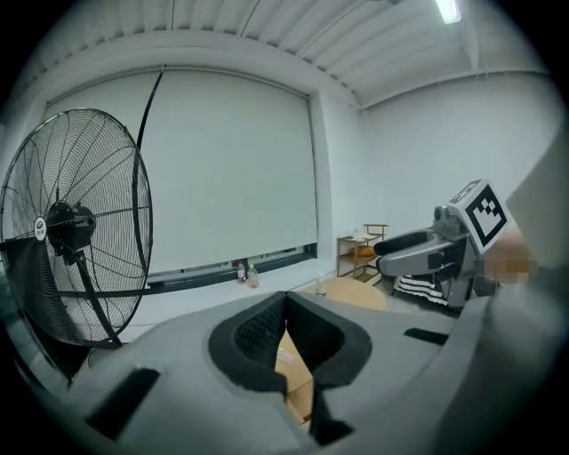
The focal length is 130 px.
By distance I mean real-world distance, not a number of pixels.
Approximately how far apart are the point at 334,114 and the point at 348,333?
7.192 feet

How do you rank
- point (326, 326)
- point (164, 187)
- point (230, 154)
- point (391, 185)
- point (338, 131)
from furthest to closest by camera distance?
point (391, 185), point (338, 131), point (230, 154), point (164, 187), point (326, 326)

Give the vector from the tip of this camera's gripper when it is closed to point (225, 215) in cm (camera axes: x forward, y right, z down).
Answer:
(97.0, -52.0, -15.3)

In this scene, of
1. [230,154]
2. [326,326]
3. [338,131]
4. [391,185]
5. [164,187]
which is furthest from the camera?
[391,185]

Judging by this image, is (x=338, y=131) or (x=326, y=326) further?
(x=338, y=131)

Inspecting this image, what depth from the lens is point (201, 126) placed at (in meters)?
0.883

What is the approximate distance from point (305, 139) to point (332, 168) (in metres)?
0.504

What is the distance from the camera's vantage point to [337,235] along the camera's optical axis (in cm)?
152.9

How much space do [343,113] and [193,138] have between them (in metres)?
2.002

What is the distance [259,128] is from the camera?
115.8cm

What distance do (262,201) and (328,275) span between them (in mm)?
1108

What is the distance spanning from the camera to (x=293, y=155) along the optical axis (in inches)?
54.87

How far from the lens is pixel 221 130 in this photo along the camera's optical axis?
0.981m

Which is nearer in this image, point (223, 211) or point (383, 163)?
point (223, 211)

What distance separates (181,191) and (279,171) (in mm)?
914

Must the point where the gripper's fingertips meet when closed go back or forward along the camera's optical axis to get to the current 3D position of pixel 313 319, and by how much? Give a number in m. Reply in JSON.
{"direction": "back", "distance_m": 0.038}

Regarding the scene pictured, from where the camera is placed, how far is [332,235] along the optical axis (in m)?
1.499

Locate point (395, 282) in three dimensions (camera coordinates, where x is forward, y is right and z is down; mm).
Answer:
(1204, 1231, 621)

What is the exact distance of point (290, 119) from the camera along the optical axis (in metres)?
1.335

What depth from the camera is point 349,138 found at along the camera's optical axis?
1.606 meters

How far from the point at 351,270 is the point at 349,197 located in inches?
38.87

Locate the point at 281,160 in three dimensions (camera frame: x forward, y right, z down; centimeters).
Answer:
(131.7, -4.6, -70.0)

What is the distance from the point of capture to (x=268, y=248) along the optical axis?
4.323ft

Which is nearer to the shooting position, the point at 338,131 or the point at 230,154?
the point at 230,154

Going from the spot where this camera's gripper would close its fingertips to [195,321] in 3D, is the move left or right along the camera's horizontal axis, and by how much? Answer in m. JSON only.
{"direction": "left", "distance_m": 0.060}

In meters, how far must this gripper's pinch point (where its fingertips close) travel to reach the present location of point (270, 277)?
1.284

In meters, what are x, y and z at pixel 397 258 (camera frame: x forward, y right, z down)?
(0.131, 0.133, 0.037)
